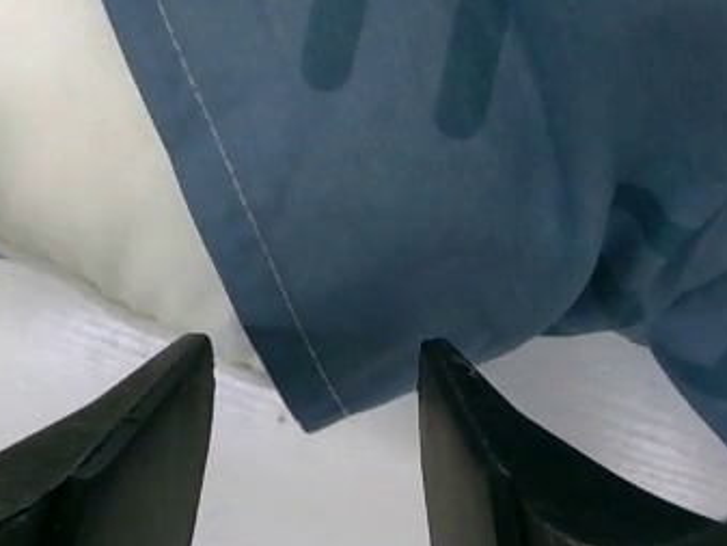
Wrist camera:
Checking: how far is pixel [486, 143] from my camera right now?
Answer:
16 centimetres, roughly.
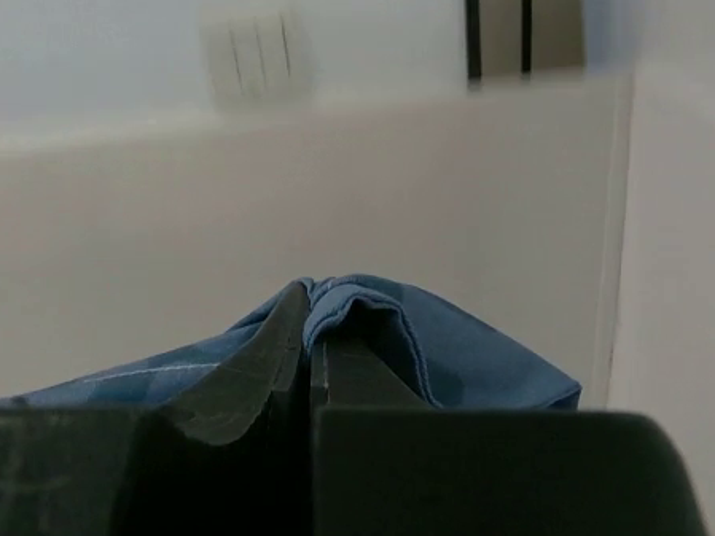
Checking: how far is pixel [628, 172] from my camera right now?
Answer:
58 centimetres, roughly.
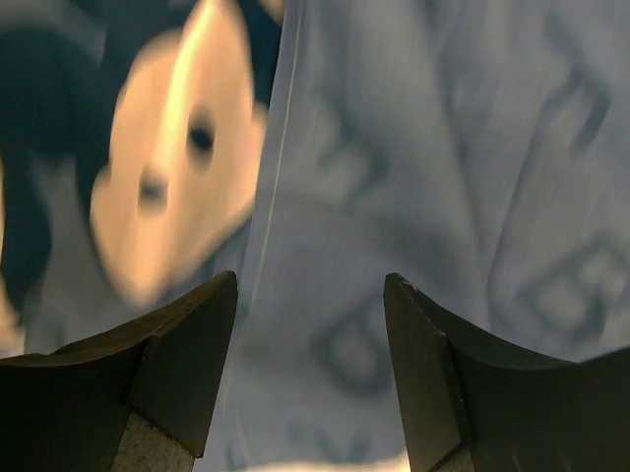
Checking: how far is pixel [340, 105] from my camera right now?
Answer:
19 centimetres, roughly.
